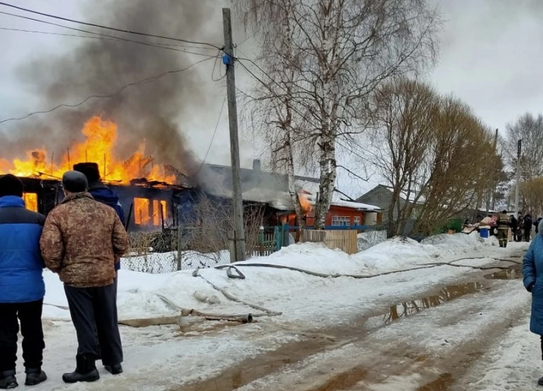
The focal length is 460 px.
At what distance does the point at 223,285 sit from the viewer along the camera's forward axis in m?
7.69

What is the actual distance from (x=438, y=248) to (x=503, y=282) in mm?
7157

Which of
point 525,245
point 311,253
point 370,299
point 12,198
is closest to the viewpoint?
point 12,198

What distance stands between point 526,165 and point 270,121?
45.6 meters

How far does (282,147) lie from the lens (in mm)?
15508

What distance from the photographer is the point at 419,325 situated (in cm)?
593

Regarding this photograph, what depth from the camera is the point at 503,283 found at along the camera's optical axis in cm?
958

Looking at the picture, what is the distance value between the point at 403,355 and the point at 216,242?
9.00 metres

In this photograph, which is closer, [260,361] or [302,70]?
[260,361]

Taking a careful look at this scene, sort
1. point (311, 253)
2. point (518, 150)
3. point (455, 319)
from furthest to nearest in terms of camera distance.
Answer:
point (518, 150) → point (311, 253) → point (455, 319)

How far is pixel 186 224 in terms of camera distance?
19.4m

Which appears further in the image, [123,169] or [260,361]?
[123,169]

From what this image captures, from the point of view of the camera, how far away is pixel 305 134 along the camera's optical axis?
1509 centimetres

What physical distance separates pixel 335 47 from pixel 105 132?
12642mm

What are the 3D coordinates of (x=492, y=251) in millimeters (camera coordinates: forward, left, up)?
(17578, -8378, -2108)

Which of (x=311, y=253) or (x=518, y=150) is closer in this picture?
(x=311, y=253)

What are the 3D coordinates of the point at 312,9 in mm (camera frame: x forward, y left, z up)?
(14812, -1307, 5924)

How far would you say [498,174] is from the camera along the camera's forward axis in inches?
890

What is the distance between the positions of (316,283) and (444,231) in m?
13.1

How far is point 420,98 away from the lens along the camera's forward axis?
1722cm

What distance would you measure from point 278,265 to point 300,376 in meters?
5.08

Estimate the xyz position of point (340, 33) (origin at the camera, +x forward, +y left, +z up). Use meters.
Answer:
(14.76, -2.20, 5.15)

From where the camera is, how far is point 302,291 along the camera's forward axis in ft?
26.8
